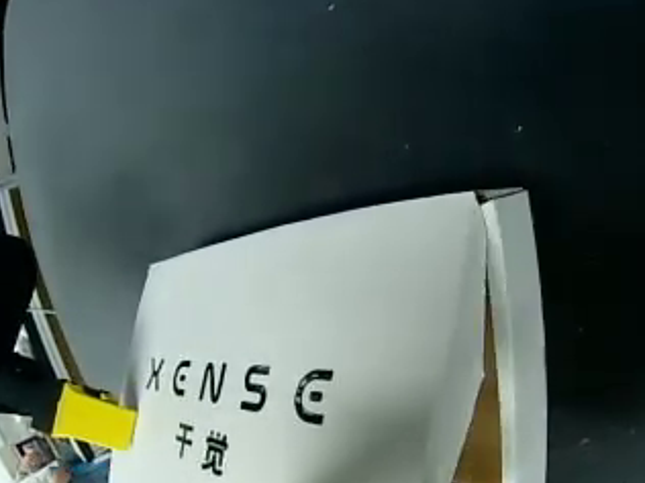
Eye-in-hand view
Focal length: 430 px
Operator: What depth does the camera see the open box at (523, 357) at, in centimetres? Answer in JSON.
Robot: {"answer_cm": 12.1}
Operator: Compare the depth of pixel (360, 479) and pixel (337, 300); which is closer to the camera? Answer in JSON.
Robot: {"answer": "pixel (360, 479)"}
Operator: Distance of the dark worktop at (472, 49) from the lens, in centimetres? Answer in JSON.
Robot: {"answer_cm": 13.6}
